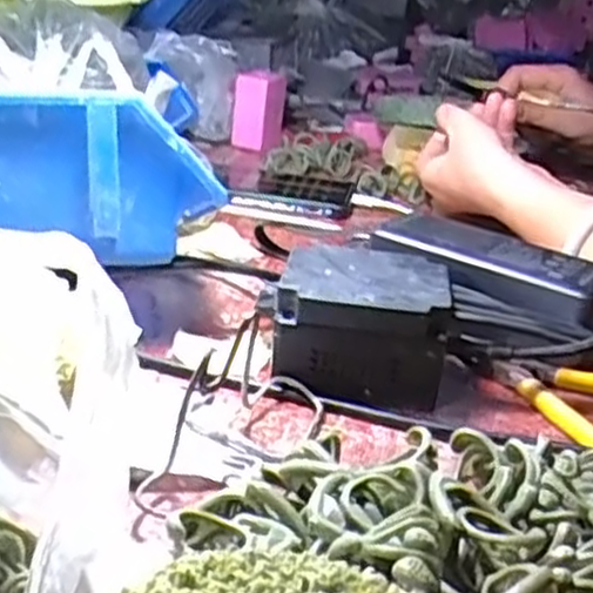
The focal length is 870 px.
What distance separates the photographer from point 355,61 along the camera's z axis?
1.135 meters

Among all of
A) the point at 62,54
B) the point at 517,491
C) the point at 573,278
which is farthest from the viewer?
the point at 62,54

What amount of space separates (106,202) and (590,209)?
30.0cm

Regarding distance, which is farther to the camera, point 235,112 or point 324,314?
point 235,112

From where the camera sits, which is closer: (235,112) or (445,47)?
(235,112)

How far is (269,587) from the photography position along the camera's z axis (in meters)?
0.217

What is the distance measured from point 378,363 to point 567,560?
5.61 inches

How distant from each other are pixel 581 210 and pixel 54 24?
0.395 meters

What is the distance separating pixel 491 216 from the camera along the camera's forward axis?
1.980ft

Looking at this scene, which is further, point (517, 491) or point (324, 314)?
point (324, 314)

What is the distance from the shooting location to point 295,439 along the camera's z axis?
366 millimetres

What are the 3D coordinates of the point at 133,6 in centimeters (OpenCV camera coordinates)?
(-13.7, -24.4, 72.2)

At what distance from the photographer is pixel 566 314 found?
1.361 feet

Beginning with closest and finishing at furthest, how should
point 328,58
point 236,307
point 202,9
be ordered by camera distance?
point 236,307 → point 202,9 → point 328,58

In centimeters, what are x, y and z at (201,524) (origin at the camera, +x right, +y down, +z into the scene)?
(-3.0, 7.1, 27.6)

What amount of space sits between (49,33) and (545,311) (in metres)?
0.415

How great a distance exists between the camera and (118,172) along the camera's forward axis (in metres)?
0.403

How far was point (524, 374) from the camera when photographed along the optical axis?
42.3cm

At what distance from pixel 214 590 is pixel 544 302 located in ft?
0.840

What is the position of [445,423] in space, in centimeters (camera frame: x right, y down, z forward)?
(6.6, 5.6, 38.3)

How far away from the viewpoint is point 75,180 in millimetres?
399

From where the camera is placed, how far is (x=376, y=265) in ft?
1.404

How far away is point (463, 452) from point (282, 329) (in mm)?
102
